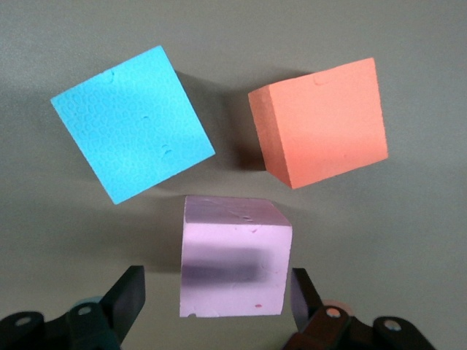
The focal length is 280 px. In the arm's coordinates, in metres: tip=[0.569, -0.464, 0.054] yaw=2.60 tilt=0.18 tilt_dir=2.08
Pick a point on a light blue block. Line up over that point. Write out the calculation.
Light blue block: pixel (130, 118)
Spot straight below the gripper: (217, 285)
Offset right in the picture ≈ -0.040 m
Offset up in the picture ≈ 0.096 m
Picture right, in the arm's axes = (cos(yaw), sin(yaw)) = (cos(2.60), sin(2.60)) = (-0.857, 0.516)
Picture up, in the arm's axes = (-sin(yaw), cos(yaw)) = (-0.516, -0.857)
Move = offset right × picture right + offset up × picture up = -0.040 × (-0.857, 0.516) + 0.096 × (-0.516, -0.857) = (-0.015, -0.103) m
Target = tip + move = (0.569, -0.464) + (-0.015, -0.103) = (0.554, -0.567) m
Distance to move = √((-0.015)² + (-0.103)²) = 0.104 m
Already lined up (within 0.02 m)? 0.104 ≥ 0.02, so no
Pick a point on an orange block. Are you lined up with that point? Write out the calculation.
Orange block: pixel (318, 120)
Spot straight below the gripper: (217, 285)
Offset right in the picture ≈ 0.058 m
Offset up in the picture ≈ 0.093 m
Picture right, in the arm's axes = (cos(yaw), sin(yaw)) = (cos(2.60), sin(2.60)) = (-0.857, 0.516)
Picture up, in the arm's axes = (-sin(yaw), cos(yaw)) = (-0.516, -0.857)
Move = offset right × picture right + offset up × picture up = 0.058 × (-0.857, 0.516) + 0.093 × (-0.516, -0.857) = (-0.098, -0.050) m
Target = tip + move = (0.569, -0.464) + (-0.098, -0.050) = (0.471, -0.514) m
Distance to move = √((-0.098)² + (-0.050)²) = 0.110 m
Lined up (within 0.02 m)? 0.110 ≥ 0.02, so no
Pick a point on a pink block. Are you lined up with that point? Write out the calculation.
Pink block: pixel (237, 238)
Spot straight below the gripper: (217, 285)
Offset right in the picture ≈ 0.012 m
Offset up in the picture ≈ 0.029 m
Picture right, in the arm's axes = (cos(yaw), sin(yaw)) = (cos(2.60), sin(2.60)) = (-0.857, 0.516)
Picture up, in the arm's axes = (-sin(yaw), cos(yaw)) = (-0.516, -0.857)
Move = offset right × picture right + offset up × picture up = 0.012 × (-0.857, 0.516) + 0.029 × (-0.516, -0.857) = (-0.025, -0.019) m
Target = tip + move = (0.569, -0.464) + (-0.025, -0.019) = (0.544, -0.483) m
Distance to move = √((-0.025)² + (-0.019)²) = 0.031 m
Lined up (within 0.02 m)? 0.031 ≥ 0.02, so no
